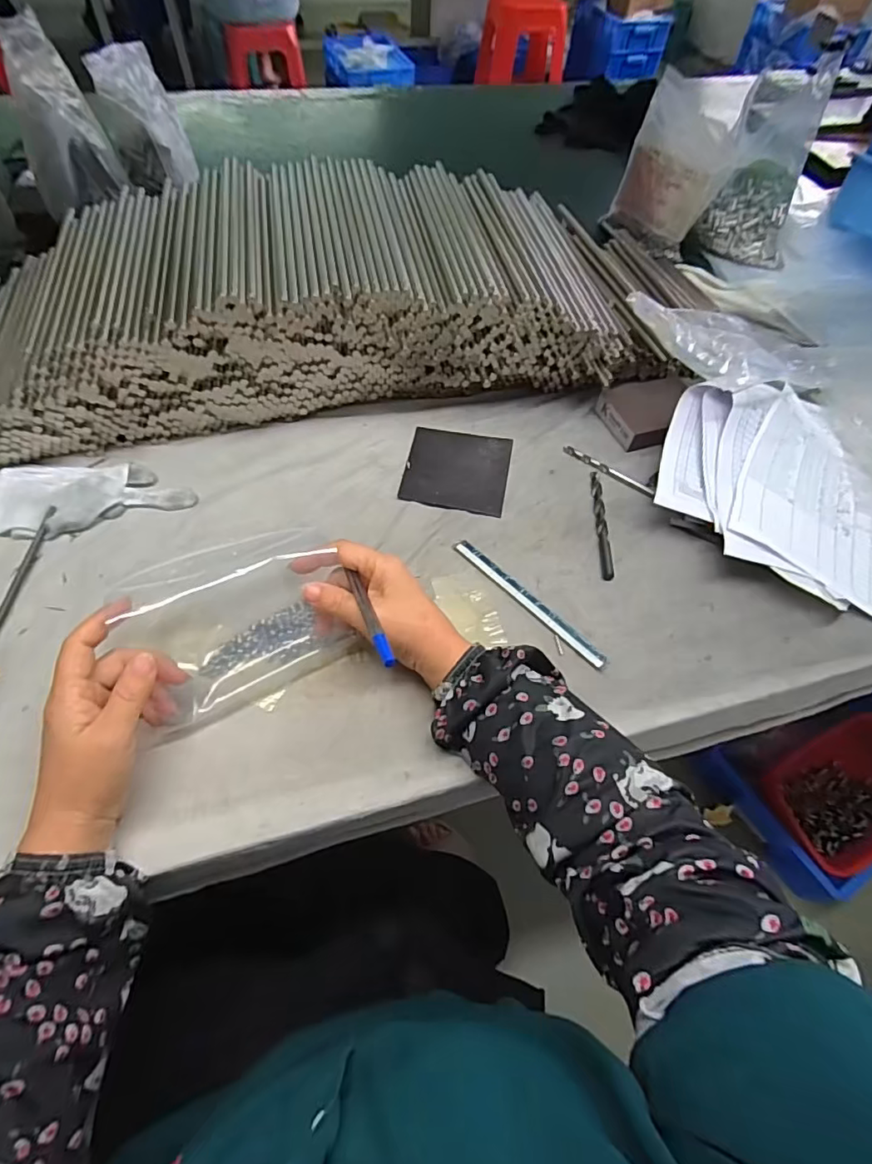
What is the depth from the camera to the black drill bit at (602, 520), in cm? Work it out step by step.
Edges: (593, 472), (609, 582)
Real size across the line of sight: about 10.3 cm
Size in pixels = sqrt((609 - 593)^2 + (582 - 472)^2) = 111 px
Focal length: about 540 px
Depth = focal length * real size / size in pixels = 540 * 10.3 / 111 = 50.1 cm
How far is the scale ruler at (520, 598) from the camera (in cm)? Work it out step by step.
Edges: (458, 543), (604, 666)
Real size across the line of sight: about 16.0 cm
Size in pixels = sqrt((604 - 458)^2 + (666 - 543)^2) = 191 px
Depth = focal length * real size / size in pixels = 540 * 16.0 / 191 = 45.2 cm
